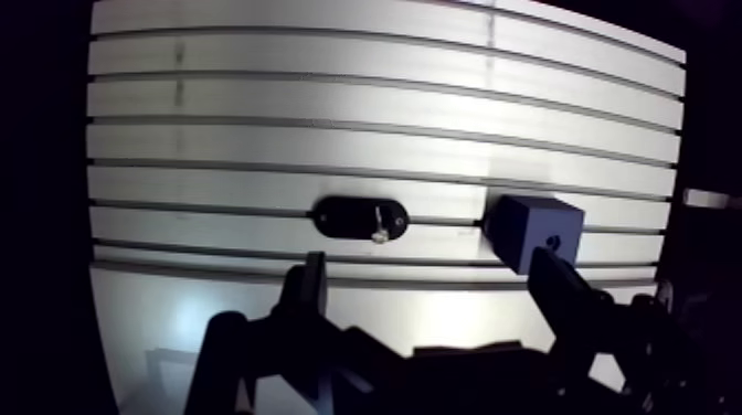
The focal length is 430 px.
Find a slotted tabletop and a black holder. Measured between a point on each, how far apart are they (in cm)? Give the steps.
Slotted tabletop: pixel (331, 100), depth ≈ 44.0 cm
Black holder: pixel (342, 216), depth ≈ 45.7 cm
Gap in the image plane ≈ 12.4 cm
Depth gap = 45.7 - 44.0 = 1.7 cm
Total distance = √(gap in the image plane² + depth gap²) = √(12.4² + 1.7²) = 12.5 cm
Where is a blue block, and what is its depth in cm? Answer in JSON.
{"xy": [533, 233], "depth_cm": 41.7}
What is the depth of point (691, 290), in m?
1.69
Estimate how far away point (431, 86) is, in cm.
45.0
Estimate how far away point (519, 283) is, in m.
0.49
